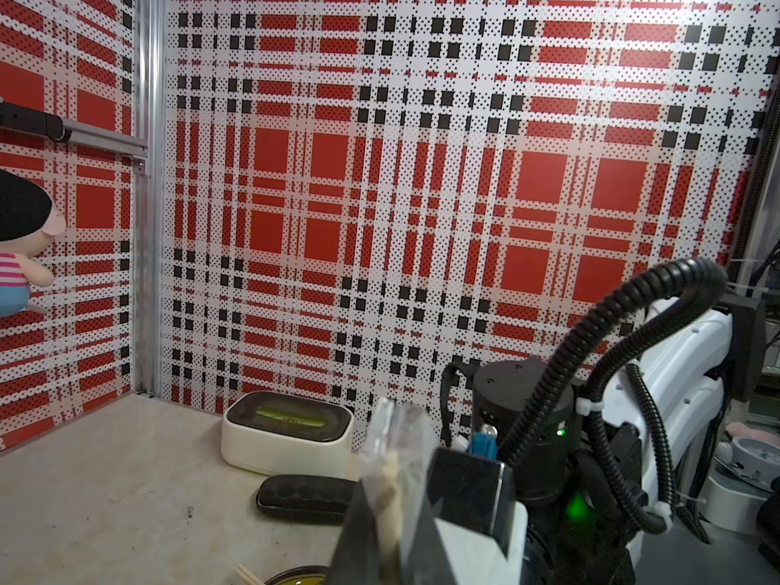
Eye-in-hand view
- Which side of the jaws is the bare chopstick at (255, 584) on in the picture, left or right?
- Left.
- If you had to move the yellow plate at (295, 584) by hand to line it up with the gripper, which sideways direction in the image would you move it?
- Right.
- Which vertical direction in the image leads the gripper away from the yellow plate at (295, 584)?
- Up.
- If the gripper moves 7 cm straight forward, do its fingertips overshoot the position level with the bare chopstick at (255, 584)?
- No.
